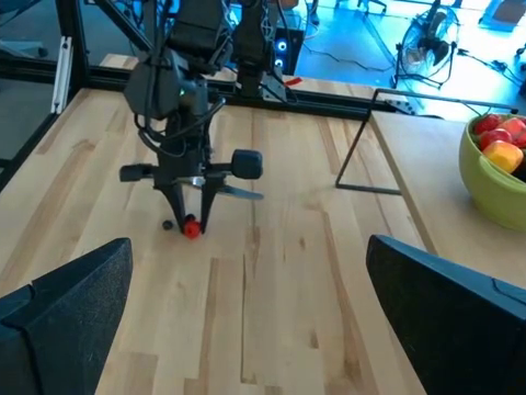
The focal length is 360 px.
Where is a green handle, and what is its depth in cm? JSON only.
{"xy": [505, 180], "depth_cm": 29.6}
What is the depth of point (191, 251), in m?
0.478
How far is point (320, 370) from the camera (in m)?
0.381
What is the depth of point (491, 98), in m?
2.765
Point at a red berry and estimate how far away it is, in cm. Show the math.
Location: (488, 124)
Opposite edges: (474, 128), (500, 118)
Size in pixels = √((500 - 474)² + (128 - 118)²) = 28 px
Physical size ≈ 2.8 cm
Distance from the camera = focal length · physical size / size in pixels = 360 · 2.8 / 28 = 36.0 cm
